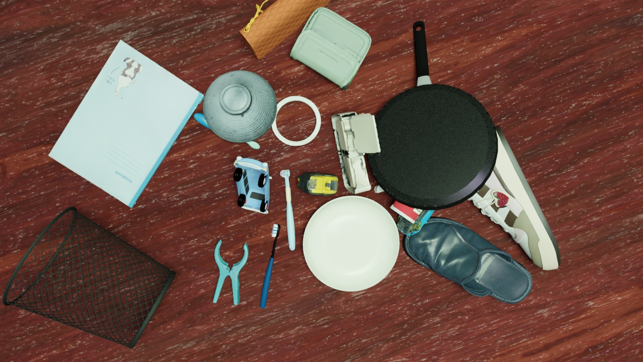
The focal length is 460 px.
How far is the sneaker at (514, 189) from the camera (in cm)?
86.6
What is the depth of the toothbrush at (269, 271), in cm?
88.5
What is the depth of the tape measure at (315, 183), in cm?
84.9
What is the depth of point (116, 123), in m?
0.848
